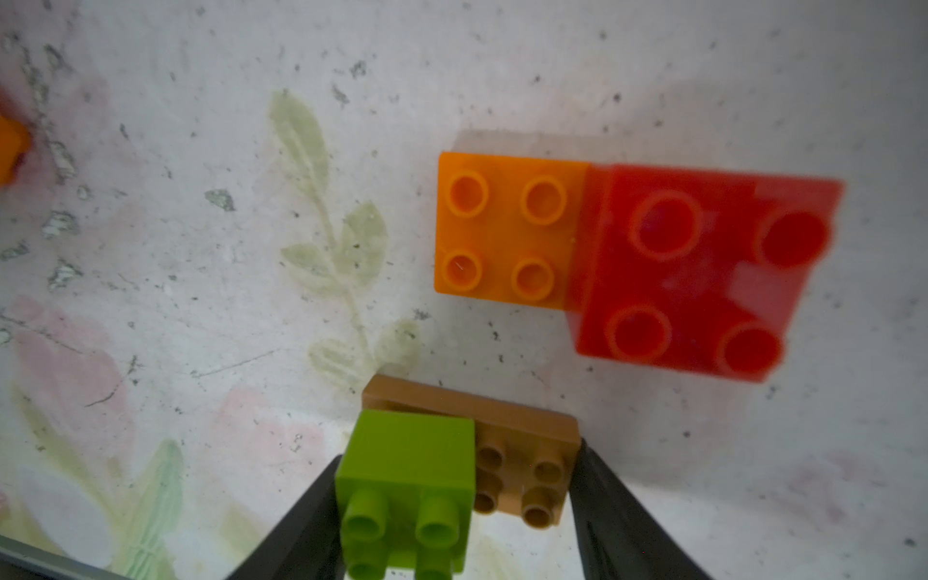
In this shot, which object is closer to the gripper's fingertips, the green square brick near column 406, row 467 or the red square brick near column 703, row 271? -> The green square brick.
Relative to the red square brick near column 703, row 271, is the brown brick near column 527, row 482 on the left or the right in the image? -> Left.
When the orange brick near column 507, row 231 is moved over to the red square brick near column 703, row 271, does it end up farther from the camera or closer to it? -> Closer.
In this wrist-camera image, is the brown brick near column 527, row 482 farther from the camera than the red square brick near column 703, row 271 or closer to it? -> Farther.
Against the orange brick near column 507, row 231, is the green square brick near column 406, row 467 down or up in the picture? -> Down.
For the orange brick near column 507, row 231 to end up at the red square brick near column 703, row 271, does it shift right or left? -> Right.
